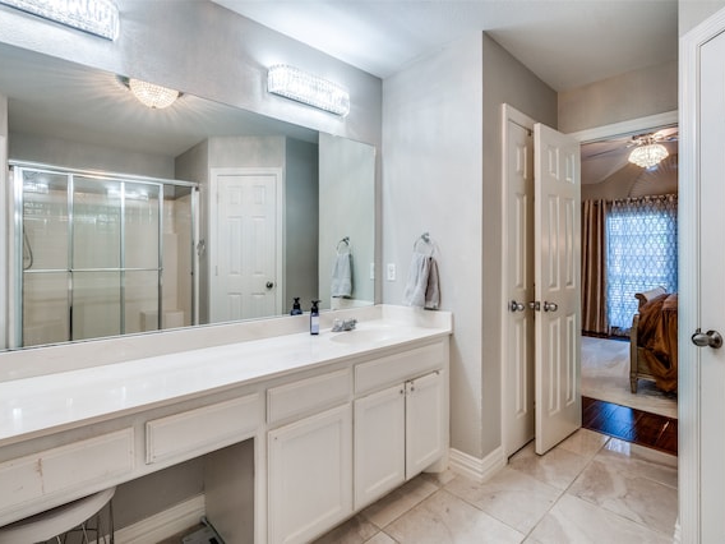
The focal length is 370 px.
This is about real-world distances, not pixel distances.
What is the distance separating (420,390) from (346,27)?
75.6 inches

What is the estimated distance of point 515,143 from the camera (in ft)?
7.40

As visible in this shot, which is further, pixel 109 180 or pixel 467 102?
pixel 467 102

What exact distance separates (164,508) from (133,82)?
182 centimetres

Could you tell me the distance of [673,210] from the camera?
5281 millimetres

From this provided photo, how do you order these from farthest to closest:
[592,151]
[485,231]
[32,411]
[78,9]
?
[592,151] > [485,231] > [78,9] > [32,411]

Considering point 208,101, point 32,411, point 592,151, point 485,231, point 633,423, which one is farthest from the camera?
point 592,151

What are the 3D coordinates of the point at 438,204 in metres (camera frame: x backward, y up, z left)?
(-2.20, 0.40, -0.45)

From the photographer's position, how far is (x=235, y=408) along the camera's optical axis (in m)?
1.24

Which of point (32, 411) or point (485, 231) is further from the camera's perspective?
point (485, 231)

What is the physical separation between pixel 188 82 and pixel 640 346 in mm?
4037

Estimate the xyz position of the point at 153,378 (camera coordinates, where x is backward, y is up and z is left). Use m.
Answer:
(-1.25, -0.37, 0.73)

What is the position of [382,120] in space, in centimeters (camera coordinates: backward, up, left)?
(-250, 103, -13)

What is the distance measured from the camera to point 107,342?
1414 millimetres

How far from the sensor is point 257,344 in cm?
178

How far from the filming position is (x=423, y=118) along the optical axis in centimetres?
228

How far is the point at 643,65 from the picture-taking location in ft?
7.81

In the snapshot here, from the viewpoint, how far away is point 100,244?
1427 mm

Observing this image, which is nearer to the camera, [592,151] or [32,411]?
[32,411]

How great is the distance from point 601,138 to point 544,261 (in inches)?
41.4

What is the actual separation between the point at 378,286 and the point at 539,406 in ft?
4.04

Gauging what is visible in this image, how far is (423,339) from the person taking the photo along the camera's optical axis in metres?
1.94

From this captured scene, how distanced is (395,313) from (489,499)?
1122mm
